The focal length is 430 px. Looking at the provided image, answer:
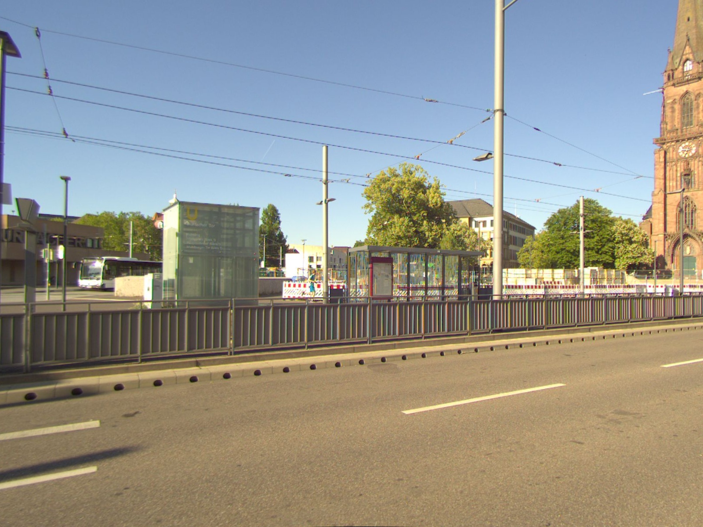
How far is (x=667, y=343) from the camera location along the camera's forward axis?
10.4 meters

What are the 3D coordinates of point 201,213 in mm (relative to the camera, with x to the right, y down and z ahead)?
(-6126, -1981, 17931)

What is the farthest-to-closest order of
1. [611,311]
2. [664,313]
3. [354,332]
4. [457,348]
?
1. [664,313]
2. [611,311]
3. [457,348]
4. [354,332]

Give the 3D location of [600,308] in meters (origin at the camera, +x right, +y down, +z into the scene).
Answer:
(7.71, 1.35, 13.16)

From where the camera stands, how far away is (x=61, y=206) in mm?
15379

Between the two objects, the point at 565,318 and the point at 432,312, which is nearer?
the point at 432,312

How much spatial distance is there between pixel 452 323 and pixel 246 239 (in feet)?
37.6

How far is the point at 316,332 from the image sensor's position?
8.42m

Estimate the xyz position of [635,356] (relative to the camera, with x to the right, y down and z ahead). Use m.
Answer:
(5.75, 1.81, 8.56)

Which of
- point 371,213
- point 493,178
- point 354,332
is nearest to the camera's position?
point 354,332

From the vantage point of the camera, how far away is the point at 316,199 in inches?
819

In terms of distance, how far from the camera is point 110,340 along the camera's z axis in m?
6.76

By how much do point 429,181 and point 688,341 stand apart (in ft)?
219

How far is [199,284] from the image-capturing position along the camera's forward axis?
58.7ft

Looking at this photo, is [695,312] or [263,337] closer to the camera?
[263,337]

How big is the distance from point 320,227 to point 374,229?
55.9 meters

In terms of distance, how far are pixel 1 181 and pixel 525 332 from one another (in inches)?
441

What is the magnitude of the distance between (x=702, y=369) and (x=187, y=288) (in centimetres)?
1635

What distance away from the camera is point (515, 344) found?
33.6ft

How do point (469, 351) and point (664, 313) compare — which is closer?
point (469, 351)

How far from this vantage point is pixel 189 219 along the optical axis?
17.7 meters

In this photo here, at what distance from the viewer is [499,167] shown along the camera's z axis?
37.1 ft

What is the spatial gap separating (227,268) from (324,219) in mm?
4854
